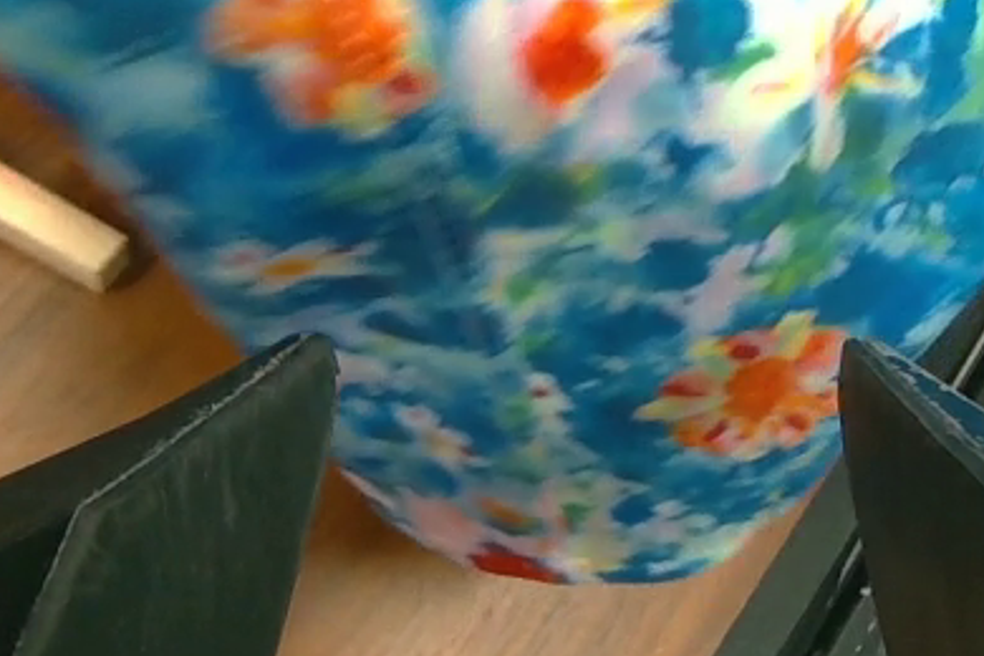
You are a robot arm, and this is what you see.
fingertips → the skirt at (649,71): 5.1 centimetres
